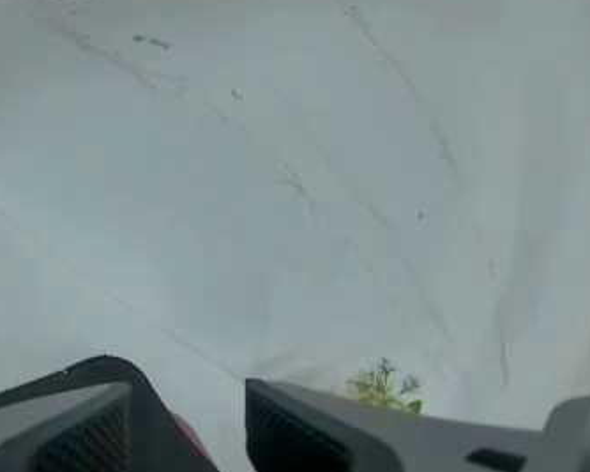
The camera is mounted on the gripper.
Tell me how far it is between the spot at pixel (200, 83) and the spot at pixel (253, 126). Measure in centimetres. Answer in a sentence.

I get 4.8 cm.

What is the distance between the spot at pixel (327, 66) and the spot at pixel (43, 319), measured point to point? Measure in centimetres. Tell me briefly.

approx 31.7 cm

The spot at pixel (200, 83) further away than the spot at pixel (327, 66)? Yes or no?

No.

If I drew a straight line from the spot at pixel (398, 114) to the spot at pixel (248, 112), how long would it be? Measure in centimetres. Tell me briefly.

About 13.7 cm.

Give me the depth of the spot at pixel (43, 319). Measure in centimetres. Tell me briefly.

Around 15.0 cm.

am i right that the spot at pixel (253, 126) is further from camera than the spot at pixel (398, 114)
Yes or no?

No.

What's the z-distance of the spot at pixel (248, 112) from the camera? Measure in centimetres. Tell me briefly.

18.6 cm or so.

